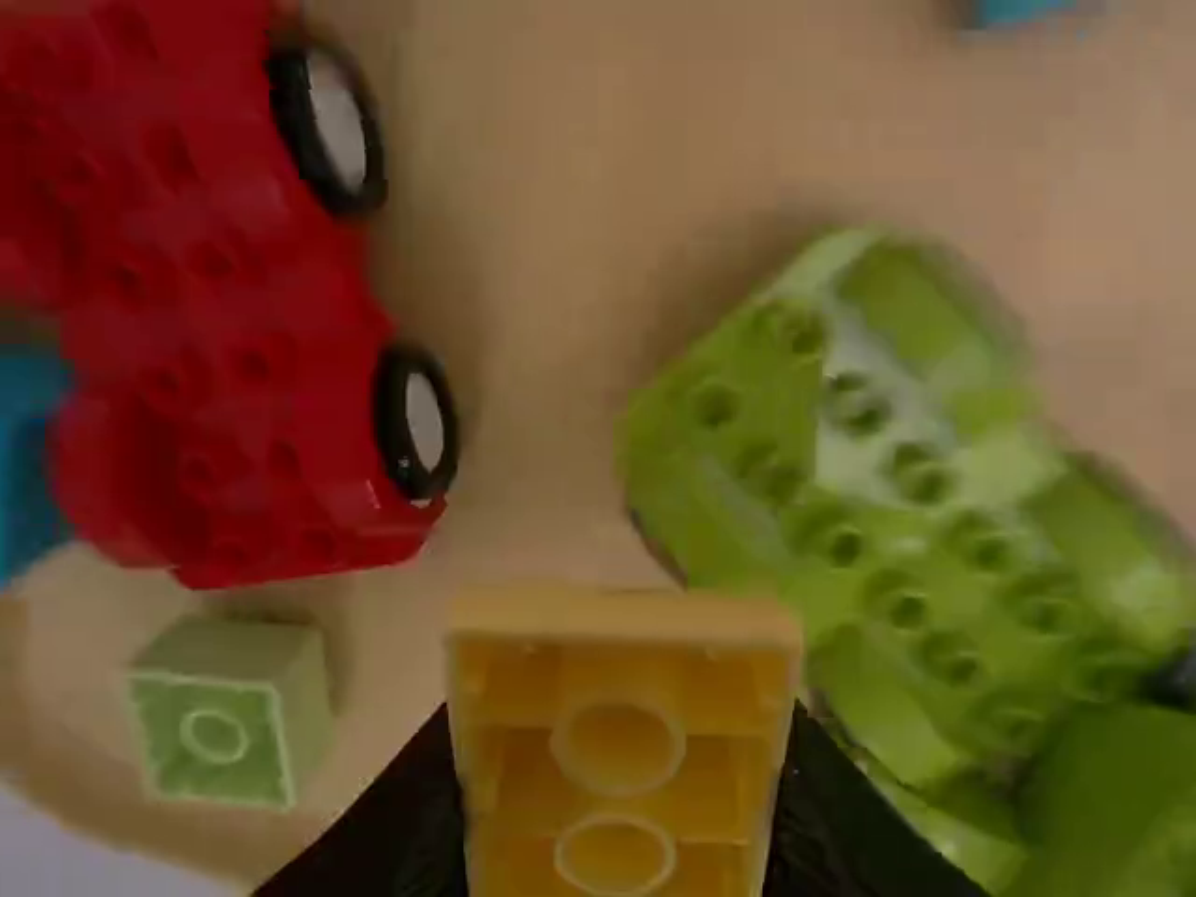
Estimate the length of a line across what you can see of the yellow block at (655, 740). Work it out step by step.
Actual size ≈ 3.3 cm
Endpoints: (453, 740), (785, 740)
Size in pixels = 785 - 453 = 332 px
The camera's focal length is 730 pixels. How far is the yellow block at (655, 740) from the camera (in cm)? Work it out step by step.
Distance from the camera = focal length · actual size / size in pixels = 730 · 3.3 / 332 = 7.3 cm
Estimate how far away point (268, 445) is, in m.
0.11
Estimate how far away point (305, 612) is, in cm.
15.7
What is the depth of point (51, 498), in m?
0.13
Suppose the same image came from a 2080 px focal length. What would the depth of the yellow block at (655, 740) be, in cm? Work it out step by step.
Distance from the camera = focal length · actual size / size in pixels = 2080 · 3.3 / 332 = 20.7 cm
